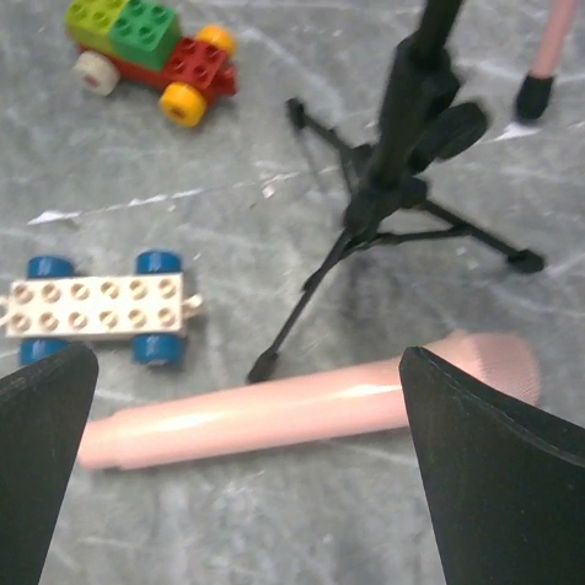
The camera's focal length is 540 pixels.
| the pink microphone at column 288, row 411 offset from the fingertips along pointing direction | 0.05 m |
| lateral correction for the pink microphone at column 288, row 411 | right |
